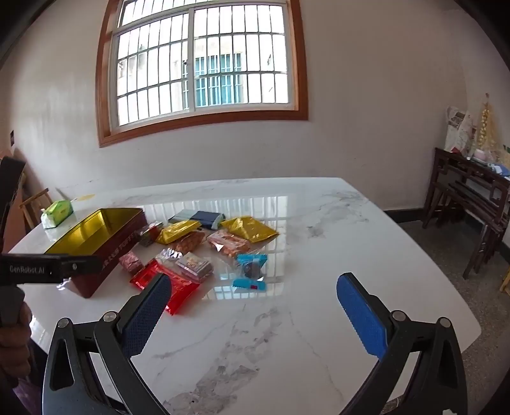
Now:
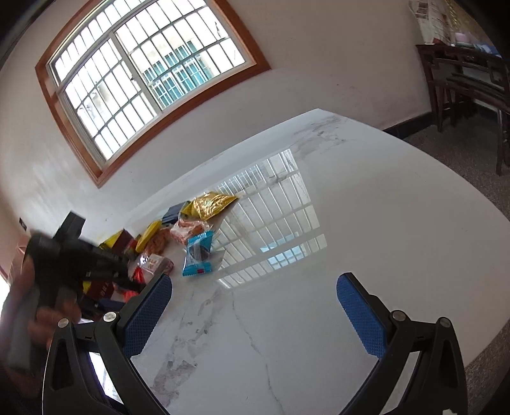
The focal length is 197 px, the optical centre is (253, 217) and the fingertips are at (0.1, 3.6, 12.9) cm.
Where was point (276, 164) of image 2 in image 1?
[310, 217]
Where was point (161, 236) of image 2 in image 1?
[195, 237]
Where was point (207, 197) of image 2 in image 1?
[252, 222]
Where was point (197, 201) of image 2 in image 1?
[242, 221]
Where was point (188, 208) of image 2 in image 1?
[227, 223]
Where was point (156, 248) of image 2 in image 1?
[188, 247]
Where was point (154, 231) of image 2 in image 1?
[190, 230]
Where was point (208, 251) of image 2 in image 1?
[261, 271]
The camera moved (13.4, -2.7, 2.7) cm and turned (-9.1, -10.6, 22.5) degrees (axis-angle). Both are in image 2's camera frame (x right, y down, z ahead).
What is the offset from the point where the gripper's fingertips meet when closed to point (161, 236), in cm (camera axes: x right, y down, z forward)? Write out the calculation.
Same point in image 1: (195, 237)
Lens distortion: too large to triangulate
Depth ≈ 32.0 cm
Right of the camera ≈ -16.3 cm
Down from the camera ≈ 3.3 cm
Offset = (right, down, depth) - fingertips = (-16.3, 3.3, 32.0) - (0.1, 3.6, 12.9) = (-16.4, -0.3, 19.1) cm
Between the fingers? no
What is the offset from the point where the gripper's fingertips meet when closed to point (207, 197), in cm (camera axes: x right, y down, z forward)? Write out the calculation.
Same point in image 1: (252, 222)
Lens distortion: small
With the camera's turn undone = (252, 222) rotated by (9.1, 10.6, -22.5) degrees = (284, 184)
Disparity in x = 284 - 207 = 77 px
Pixels from centre = 284 - 253 = 31 px
Depth = (focal length · move right - pixels from centre · move ahead) / disparity = (197 · 13.4 - 31 · 2.7) / 77 = (2639.8 - 83.7) / 77 = 2556.1 / 77 = 33.2 cm
Right of the camera ≈ -8.1 cm
Down from the camera ≈ -3.4 cm
Offset = (right, down, depth) - fingertips = (-8.1, -3.4, 33.2) - (0.1, 3.6, 12.9) = (-8.2, -7.0, 20.3) cm
Between the fingers? no
